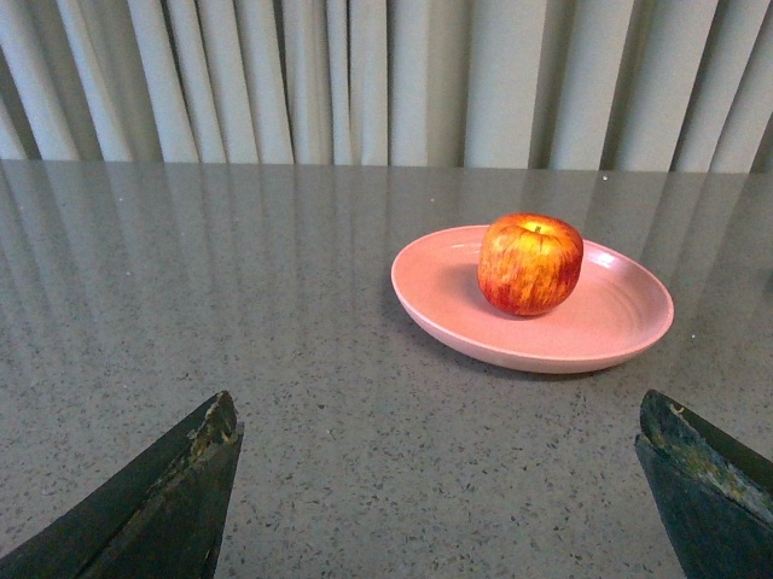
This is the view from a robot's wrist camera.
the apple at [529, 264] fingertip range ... 22.6 cm
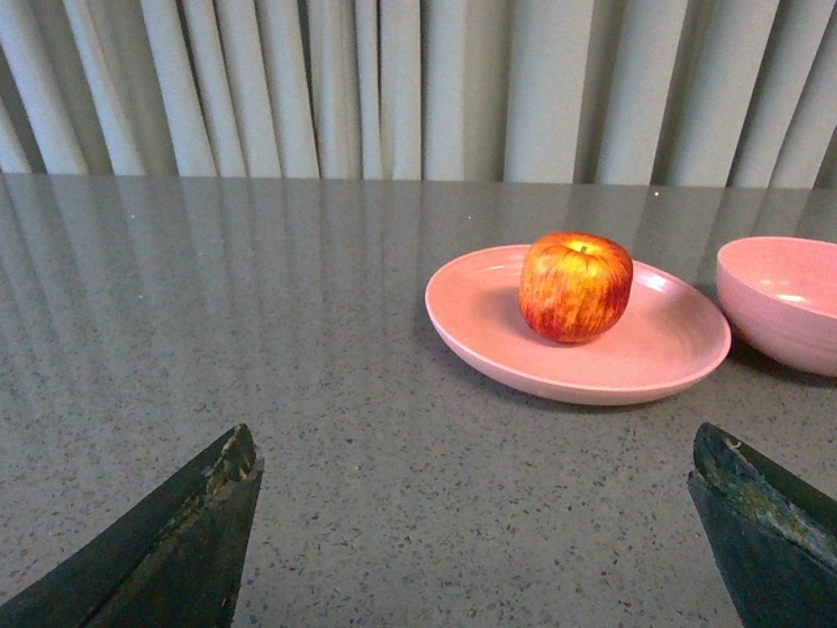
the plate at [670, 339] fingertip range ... 29.5 cm
